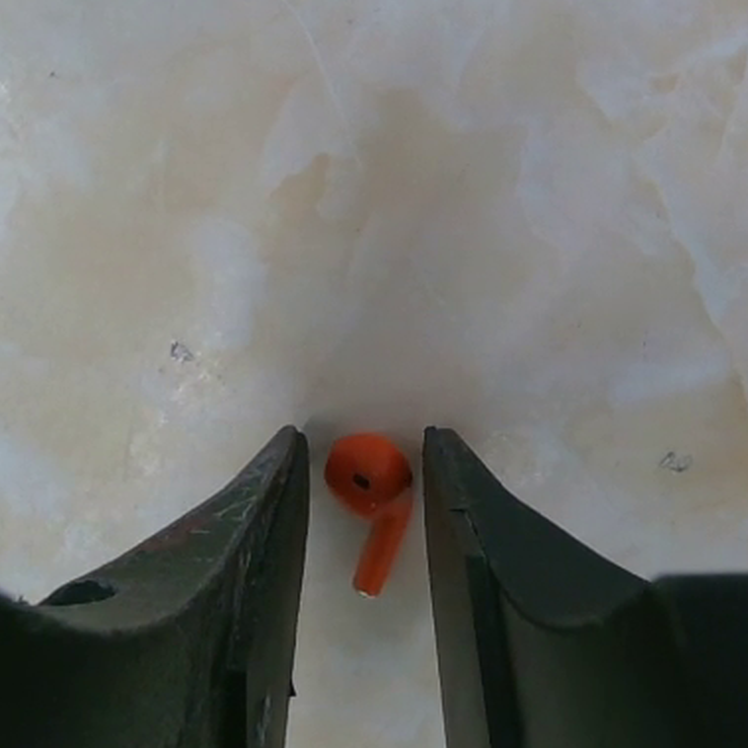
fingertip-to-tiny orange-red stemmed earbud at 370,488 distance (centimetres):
1.0
